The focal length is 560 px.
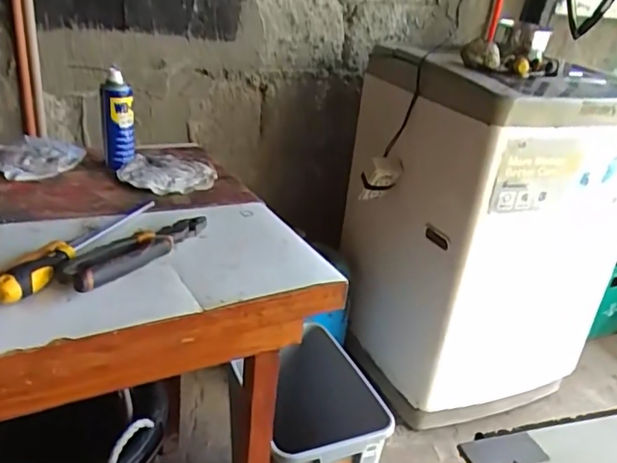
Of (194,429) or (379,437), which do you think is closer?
(379,437)

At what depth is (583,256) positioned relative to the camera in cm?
139.6

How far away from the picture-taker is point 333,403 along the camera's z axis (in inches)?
42.93

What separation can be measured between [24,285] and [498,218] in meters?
0.946

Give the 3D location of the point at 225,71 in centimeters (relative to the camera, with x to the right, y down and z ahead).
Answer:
(-22.5, -43.6, 152.8)

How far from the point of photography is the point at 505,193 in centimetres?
116.4

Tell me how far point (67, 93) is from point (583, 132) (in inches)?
46.33

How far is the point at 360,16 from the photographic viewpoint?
1.575 metres

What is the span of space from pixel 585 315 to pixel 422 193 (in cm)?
58.9

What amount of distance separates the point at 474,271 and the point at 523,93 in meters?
0.407

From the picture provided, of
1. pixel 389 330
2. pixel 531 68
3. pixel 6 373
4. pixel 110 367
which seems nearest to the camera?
pixel 6 373

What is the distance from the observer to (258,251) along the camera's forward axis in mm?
777

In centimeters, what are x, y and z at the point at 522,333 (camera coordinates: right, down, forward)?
(56.6, 27.1, 148.3)

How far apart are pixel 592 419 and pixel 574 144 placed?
0.859 meters

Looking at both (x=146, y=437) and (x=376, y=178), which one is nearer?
(x=146, y=437)

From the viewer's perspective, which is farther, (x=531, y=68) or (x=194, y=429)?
(x=194, y=429)

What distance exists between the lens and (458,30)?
5.372ft

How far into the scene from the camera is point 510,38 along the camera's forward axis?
138.6 cm

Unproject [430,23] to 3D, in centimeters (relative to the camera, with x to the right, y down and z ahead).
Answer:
(36.5, -62.3, 168.7)

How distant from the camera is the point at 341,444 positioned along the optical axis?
892mm

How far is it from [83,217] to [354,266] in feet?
2.986

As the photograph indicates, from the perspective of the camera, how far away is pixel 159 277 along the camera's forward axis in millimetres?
661

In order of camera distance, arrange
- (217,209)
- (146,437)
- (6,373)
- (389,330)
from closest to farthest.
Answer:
(6,373) < (217,209) < (146,437) < (389,330)
